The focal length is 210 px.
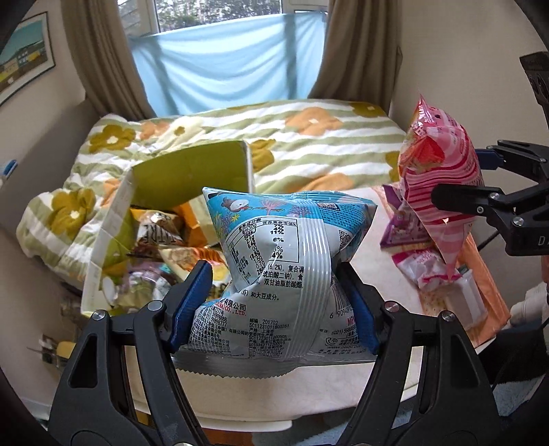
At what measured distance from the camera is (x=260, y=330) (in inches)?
2.83

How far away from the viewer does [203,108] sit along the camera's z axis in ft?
4.564

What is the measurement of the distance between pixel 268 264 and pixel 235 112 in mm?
1184

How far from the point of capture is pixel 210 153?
0.377 meters

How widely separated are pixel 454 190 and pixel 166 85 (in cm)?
167.6

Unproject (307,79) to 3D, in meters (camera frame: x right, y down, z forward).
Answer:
(0.244, -0.943, 1.302)

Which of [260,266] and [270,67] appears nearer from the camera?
[260,266]

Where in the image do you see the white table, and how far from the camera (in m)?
(388, 285), 0.298 m

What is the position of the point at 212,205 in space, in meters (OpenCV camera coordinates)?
(-0.034, -0.003, 0.113)

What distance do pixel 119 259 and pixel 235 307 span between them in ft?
1.095

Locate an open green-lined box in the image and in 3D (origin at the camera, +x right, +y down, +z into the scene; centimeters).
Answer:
(185,175), at (-17.8, -7.0, 39.8)

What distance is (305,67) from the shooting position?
1.228 meters

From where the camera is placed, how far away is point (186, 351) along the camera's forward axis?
7.1cm

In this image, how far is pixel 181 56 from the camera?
3.463ft

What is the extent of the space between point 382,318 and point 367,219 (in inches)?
2.23

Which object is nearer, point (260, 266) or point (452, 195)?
point (260, 266)

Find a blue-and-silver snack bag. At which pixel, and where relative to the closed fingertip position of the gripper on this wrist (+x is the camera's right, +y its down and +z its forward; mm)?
(285, 261), offset (4, -16, -54)

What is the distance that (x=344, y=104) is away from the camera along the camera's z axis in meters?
1.123

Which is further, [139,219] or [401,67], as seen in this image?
[401,67]

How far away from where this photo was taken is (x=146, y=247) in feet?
0.964
